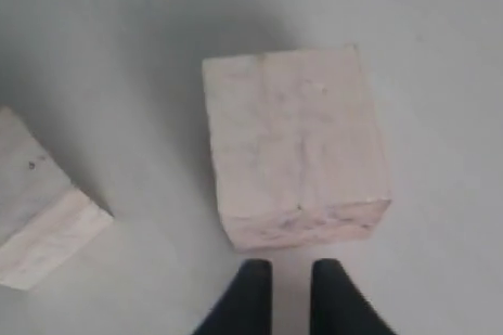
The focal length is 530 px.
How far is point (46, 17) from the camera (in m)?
0.353
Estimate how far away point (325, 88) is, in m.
0.242
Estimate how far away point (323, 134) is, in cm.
23.4
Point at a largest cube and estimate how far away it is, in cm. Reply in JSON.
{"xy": [296, 160], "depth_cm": 23.0}
